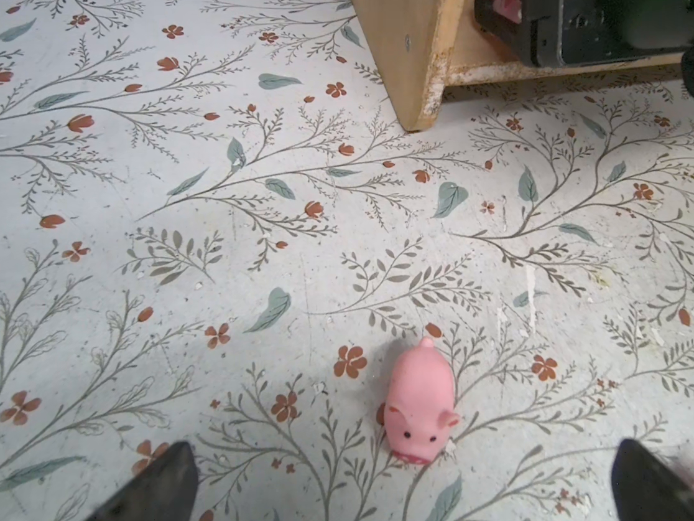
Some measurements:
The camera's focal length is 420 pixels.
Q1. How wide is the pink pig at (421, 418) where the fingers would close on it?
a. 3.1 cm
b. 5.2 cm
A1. a.

